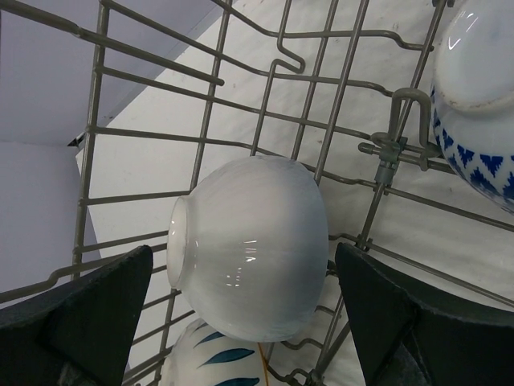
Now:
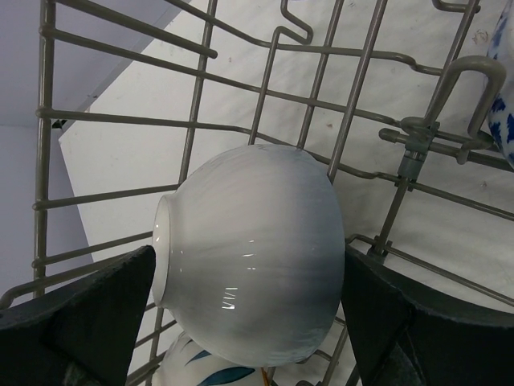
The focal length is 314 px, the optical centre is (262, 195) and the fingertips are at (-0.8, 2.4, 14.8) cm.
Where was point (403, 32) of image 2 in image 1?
[379, 64]
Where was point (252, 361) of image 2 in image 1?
[253, 333]
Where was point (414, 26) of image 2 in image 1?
[388, 59]
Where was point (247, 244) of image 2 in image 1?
[249, 234]
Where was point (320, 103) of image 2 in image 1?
[309, 122]
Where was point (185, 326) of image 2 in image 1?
[198, 304]
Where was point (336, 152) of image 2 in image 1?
[320, 161]
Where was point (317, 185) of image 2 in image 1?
[306, 187]
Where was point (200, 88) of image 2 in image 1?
[209, 110]
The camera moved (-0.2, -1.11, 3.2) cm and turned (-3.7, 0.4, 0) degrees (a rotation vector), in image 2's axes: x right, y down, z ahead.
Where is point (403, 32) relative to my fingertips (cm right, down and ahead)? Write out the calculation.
Same point in image 1: (379, 64)
Lens distortion: small
Corrected for the turn = (379, 64) rotated by (3.7, -0.4, 0) degrees = (380, 40)
Disparity in x = 380 − 403 = -23 px
Pixels from centre = 380 − 262 = 118 px
Depth = (focal length × move right − pixels from centre × move ahead) ÷ disparity = (314 × (-0.2) − 118 × 3.2) ÷ (-23) = (-62.8 − 377.6) ÷ (-23) = -440.4 ÷ (-23) = 19.1 cm
Right of the camera ≈ 8.8 cm
Down from the camera ≈ -10.0 cm
From the fingertips = (right, down, depth) − fingertips = (8.8, -10.0, 19.1) − (-0.8, 2.4, 14.8) = (9.6, -12.4, 4.3) cm
Between the fingers? no
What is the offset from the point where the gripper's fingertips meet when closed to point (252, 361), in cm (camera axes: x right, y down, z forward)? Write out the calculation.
Same point in image 1: (253, 333)
Lens distortion: small
Corrected for the turn = (253, 333) rotated by (3.7, -0.4, 0) degrees = (251, 309)
Disparity in y = 309 − 361 = -52 px
Pixels from centre = 309 − 195 = 114 px
Depth = (focal length × move down − pixels from centre × move ahead) ÷ disparity = (314 × (-1.11) − 114 × 3.2) ÷ (-52) = (-348.54 − 364.8) ÷ (-52) = -713.34 ÷ (-52) = 13.7 cm
Right of the camera = (x − centre x) × depth ÷ focal length = (252 − 262) × 13.7 ÷ 314 = -0.4 cm
Down from the camera = (y − centre y) × depth ÷ focal length = (361 − 195) × 13.7 ÷ 314 = 7.2 cm
From the fingertips = (right, down, depth) − fingertips = (-0.4, 7.2, 13.7) − (-0.8, 2.4, 14.8) = (0.4, 4.8, -1.1) cm
Between the fingers? no
